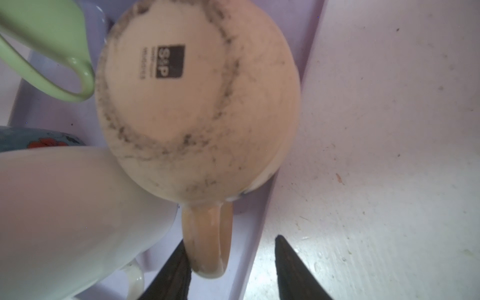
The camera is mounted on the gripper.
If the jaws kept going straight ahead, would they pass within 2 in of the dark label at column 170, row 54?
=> No.
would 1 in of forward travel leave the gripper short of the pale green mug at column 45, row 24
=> Yes.
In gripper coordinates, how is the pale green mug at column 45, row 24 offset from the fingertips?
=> Left: 5.0 in, up: 4.3 in, forward: 3.2 in.
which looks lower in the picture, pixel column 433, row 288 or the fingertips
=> Pixel column 433, row 288.
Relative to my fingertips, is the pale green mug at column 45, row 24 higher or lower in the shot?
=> Higher.
